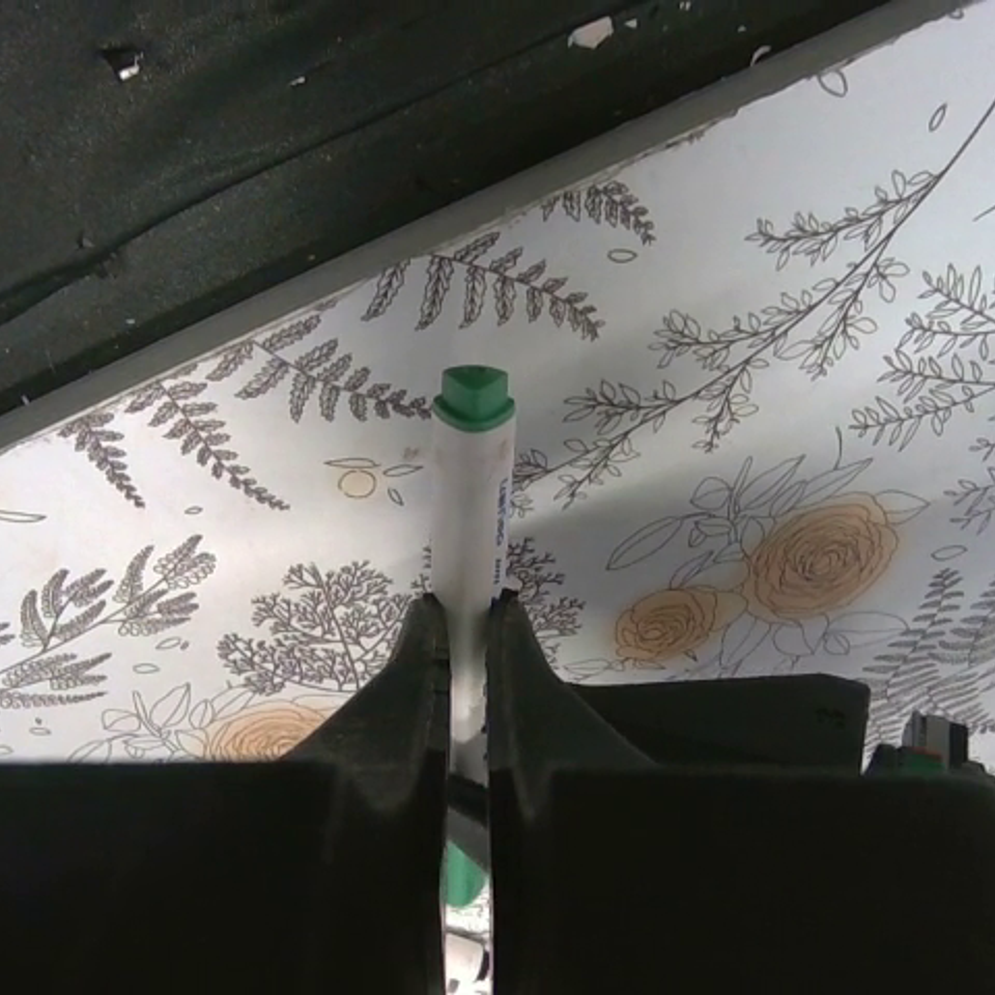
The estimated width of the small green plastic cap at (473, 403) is 0.011 meters.
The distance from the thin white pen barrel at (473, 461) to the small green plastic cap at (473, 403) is 0.009 meters.
